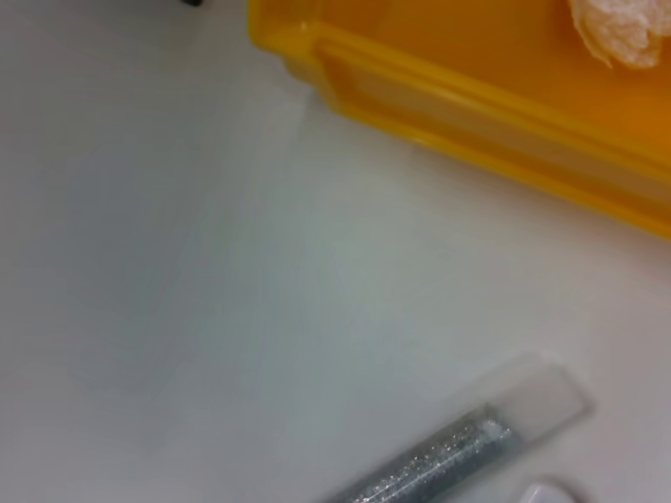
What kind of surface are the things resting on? A plain, pale grey-white surface
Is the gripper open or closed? Can't tell; no gripper is clearly visible
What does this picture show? A yellow-orange plastic bin holding something pale and crumpled, a clear tube with glittery grey contents, and part of a white object at the bottom edge, all on a pale surface.
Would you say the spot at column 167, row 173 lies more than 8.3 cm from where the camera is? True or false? true
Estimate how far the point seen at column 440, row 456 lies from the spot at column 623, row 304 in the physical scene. Close to 6.8 cm.
